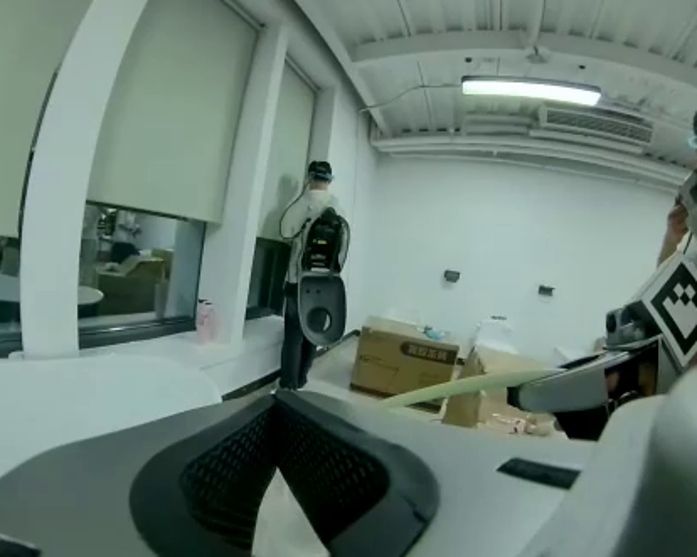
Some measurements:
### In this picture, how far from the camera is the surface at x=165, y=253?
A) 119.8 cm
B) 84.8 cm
A

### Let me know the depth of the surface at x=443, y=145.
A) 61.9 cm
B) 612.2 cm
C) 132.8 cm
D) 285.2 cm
D

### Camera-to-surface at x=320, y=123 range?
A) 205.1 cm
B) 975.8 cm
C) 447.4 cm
A

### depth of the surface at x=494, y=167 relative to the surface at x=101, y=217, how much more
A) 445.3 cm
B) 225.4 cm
B

